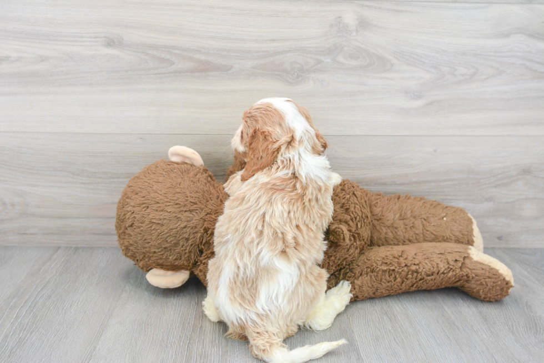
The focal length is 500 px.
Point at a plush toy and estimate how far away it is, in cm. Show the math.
Pixel: (351, 235)
Edge pixels: (118, 210), (509, 271)
Size in pixels = √((509 − 118)² + (271 − 210)²) = 396 px
True size ≈ 56.0 cm
Distance = focal length × true size ÷ size in pixels = 500 × 56.0 ÷ 396 = 70.7 cm
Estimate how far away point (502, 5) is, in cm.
77.3
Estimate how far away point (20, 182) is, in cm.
81.1
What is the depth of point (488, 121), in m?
0.815
